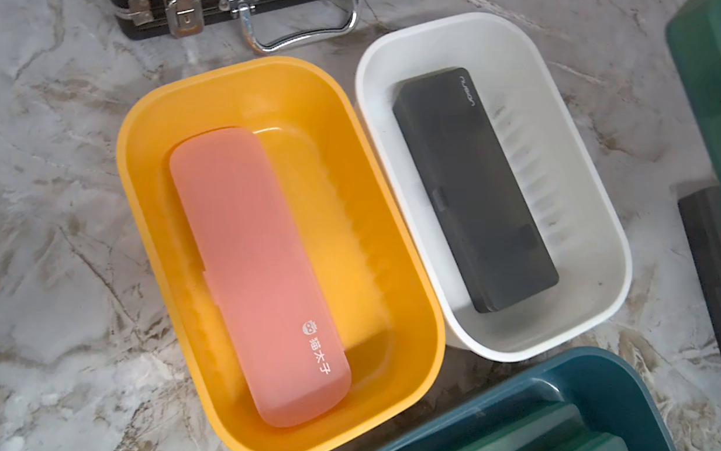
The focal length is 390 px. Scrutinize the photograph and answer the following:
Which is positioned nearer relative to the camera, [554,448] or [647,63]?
[554,448]

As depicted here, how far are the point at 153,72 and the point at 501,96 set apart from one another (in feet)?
0.997

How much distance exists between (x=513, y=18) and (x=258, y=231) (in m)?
0.349

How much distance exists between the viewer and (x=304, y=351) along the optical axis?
272 millimetres

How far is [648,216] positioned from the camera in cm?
43.6

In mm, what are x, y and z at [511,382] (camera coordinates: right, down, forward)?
(100, 99, 266)

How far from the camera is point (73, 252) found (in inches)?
10.63

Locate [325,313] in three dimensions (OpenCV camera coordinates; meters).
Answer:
(-0.027, 0.062, 0.287)

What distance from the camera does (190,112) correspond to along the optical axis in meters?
0.282

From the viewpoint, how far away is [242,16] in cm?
33.9

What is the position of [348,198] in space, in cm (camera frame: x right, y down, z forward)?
(-1.1, -1.8, 32.7)

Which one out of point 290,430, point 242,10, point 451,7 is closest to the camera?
point 290,430

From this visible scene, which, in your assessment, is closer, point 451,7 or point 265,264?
point 265,264

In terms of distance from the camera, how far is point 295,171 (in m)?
0.335

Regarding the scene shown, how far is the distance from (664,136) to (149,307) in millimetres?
531

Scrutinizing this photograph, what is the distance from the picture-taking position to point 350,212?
329mm

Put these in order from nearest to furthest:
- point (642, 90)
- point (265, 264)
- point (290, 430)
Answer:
point (290, 430) → point (265, 264) → point (642, 90)

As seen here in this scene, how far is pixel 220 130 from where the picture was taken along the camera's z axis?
307mm

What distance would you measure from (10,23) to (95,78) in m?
0.077

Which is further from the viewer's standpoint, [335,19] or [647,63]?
[647,63]

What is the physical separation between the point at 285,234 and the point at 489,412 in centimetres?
21.4

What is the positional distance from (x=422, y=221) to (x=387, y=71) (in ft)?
0.392

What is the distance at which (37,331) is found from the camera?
0.247 metres
